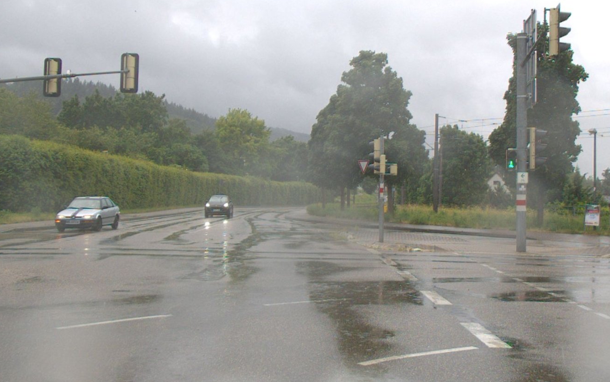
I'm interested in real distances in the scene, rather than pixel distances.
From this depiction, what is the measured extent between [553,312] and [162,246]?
44.4 feet

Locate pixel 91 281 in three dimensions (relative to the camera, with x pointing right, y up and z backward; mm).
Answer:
(-3653, -1472, -12790)

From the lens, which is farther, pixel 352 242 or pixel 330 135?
pixel 330 135

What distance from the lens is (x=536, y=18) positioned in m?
21.6

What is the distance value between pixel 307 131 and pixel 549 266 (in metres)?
38.1

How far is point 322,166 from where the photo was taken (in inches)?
2108

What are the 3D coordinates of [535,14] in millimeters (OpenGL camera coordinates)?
(6709, 4896, -21746)

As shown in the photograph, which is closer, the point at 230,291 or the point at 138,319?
the point at 138,319

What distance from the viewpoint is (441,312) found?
388 inches

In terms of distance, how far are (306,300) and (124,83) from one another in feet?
58.6

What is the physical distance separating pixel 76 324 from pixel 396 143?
34.2 meters

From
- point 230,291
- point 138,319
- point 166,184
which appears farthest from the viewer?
point 166,184

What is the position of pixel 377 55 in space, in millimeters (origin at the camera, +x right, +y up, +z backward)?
(4284, 7698, -44425)

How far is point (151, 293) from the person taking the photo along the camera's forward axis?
11322 mm

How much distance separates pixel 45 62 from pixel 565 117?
2254 cm

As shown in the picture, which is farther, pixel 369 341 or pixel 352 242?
pixel 352 242

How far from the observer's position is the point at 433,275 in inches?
566

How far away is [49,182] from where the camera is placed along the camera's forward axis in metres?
42.0

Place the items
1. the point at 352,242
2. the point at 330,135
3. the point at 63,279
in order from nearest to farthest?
the point at 63,279 < the point at 352,242 < the point at 330,135

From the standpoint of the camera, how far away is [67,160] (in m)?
43.7

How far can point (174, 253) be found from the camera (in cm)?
1894

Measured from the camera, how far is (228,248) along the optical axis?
20900mm

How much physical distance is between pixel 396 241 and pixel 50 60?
546 inches
